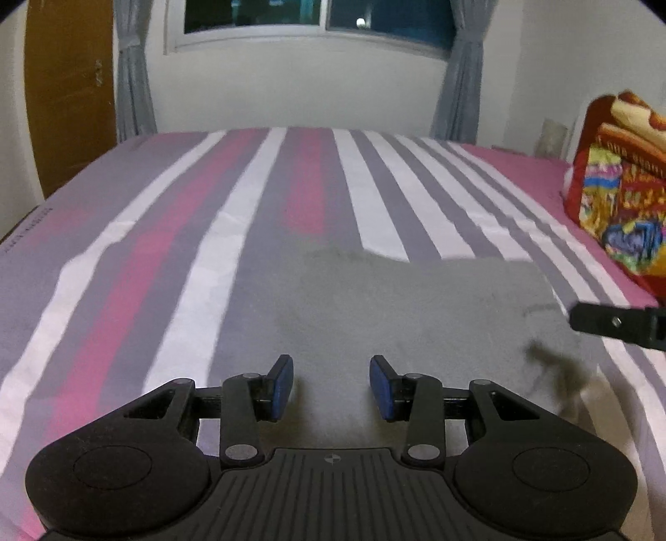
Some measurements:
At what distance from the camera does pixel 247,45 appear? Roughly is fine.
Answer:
Roughly 122 cm from the viewpoint.
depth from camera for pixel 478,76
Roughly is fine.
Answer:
I'd say 132 cm.
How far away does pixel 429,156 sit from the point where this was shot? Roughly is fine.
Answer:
78 cm from the camera.
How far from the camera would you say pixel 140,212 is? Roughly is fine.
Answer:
It's 44 cm away.
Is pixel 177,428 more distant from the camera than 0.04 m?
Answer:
Yep
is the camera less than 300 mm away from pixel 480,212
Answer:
Nope
